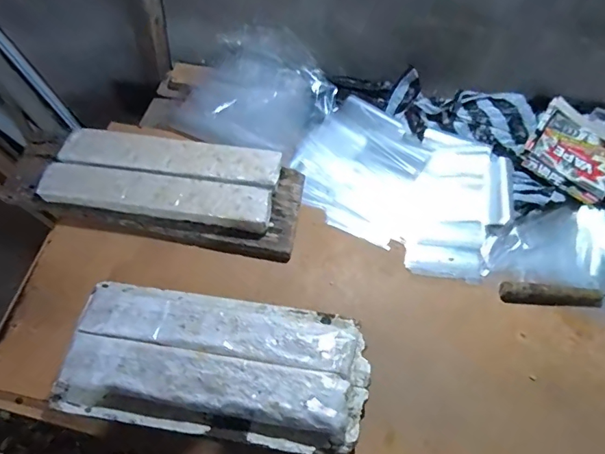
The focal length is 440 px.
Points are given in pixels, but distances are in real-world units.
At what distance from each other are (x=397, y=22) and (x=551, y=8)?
232 millimetres

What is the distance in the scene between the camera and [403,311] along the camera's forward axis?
66.1 cm

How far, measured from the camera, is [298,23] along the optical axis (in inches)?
31.69

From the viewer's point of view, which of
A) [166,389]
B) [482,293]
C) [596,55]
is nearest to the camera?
[166,389]

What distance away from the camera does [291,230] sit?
715mm

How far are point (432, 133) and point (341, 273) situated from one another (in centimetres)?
30.1

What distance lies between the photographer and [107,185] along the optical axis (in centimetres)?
68.2

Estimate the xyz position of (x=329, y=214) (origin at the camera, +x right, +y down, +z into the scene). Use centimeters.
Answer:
(4.4, -1.8, 75.1)

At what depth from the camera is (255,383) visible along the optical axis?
20.96 inches

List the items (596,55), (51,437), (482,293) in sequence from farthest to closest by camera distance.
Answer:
(51,437) > (596,55) > (482,293)

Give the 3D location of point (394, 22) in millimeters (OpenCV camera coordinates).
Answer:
(158, -350, 792)

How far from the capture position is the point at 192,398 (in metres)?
0.53

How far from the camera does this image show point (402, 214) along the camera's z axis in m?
0.74

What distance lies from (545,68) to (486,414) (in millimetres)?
582

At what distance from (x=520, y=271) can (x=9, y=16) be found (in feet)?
3.85

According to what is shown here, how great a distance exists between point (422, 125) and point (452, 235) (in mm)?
213

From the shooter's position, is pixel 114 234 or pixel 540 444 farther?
pixel 114 234

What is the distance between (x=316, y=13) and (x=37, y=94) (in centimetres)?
92.4

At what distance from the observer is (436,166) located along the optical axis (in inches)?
29.33

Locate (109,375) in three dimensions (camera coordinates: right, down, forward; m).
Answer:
(-0.244, 0.188, 0.530)

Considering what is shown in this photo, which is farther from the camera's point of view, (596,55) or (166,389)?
(596,55)

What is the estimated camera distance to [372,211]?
752 millimetres

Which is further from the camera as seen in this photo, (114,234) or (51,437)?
(51,437)
